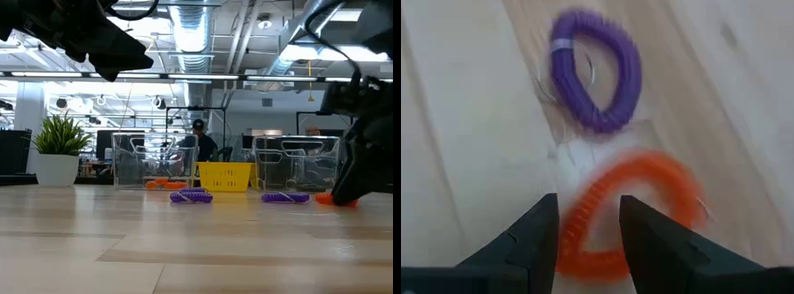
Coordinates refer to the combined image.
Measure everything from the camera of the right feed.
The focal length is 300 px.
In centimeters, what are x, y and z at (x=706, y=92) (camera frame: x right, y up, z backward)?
(4.8, 2.4, -14.0)

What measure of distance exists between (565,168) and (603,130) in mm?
21

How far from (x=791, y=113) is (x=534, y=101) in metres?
0.119

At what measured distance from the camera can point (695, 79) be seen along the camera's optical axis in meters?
0.140

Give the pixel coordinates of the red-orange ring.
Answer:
(578, 239)

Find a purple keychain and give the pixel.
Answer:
(597, 71)

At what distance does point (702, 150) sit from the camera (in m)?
0.130

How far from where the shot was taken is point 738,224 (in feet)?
0.408

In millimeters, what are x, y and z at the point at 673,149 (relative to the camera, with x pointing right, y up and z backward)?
(31, -1, -126)

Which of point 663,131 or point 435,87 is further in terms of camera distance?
point 663,131

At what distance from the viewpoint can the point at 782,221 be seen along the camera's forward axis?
13.0 centimetres

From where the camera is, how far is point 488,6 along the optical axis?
124 mm

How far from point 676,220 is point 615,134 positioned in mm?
40

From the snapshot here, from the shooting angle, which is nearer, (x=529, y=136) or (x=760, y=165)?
(x=529, y=136)

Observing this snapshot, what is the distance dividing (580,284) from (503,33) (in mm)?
103

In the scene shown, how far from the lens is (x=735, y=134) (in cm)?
13.7

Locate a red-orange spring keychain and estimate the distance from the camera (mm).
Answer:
(580, 219), 103 mm

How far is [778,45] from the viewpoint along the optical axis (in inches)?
6.29

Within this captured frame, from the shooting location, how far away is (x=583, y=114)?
11.4cm
